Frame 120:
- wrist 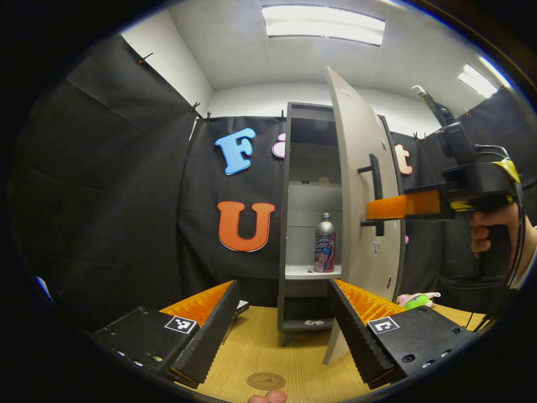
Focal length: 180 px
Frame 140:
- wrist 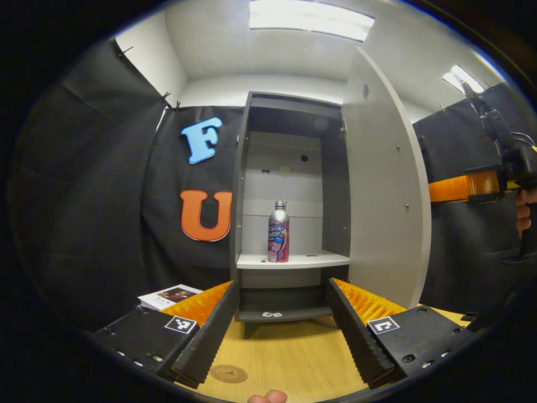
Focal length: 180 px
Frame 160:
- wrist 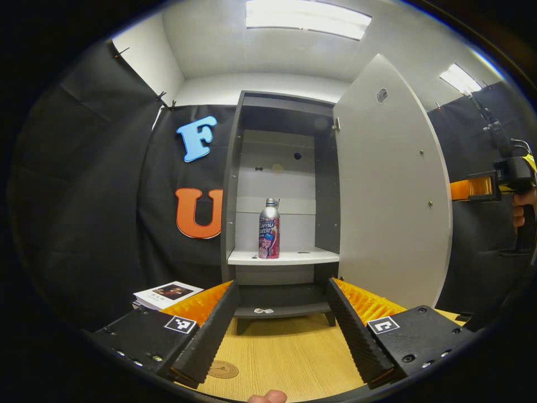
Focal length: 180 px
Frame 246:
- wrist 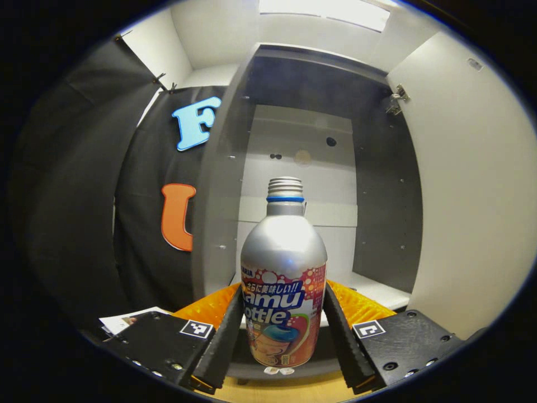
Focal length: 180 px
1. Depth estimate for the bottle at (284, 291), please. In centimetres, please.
The camera is 9.4 cm from the bottle at (284, 291).
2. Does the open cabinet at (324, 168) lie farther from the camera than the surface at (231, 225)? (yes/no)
yes
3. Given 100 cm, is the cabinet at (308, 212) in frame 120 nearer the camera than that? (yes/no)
yes
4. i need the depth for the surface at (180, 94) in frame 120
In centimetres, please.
Depth: 90.0 cm.
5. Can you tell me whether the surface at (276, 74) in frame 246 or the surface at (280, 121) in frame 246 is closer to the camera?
Pretty sure it's the surface at (276, 74) in frame 246.
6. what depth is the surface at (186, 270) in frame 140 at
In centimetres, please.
Roughly 84.0 cm.
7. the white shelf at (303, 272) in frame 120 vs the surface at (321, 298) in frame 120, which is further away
The surface at (321, 298) in frame 120 lies farther out.
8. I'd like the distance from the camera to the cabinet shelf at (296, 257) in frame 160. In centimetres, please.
Approximately 53.6 cm.
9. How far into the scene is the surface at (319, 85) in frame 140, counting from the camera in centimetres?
169.3 cm or so.
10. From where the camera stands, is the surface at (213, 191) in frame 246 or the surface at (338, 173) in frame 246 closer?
The nearer one is the surface at (213, 191) in frame 246.
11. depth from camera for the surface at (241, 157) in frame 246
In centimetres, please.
Approximately 43.4 cm.
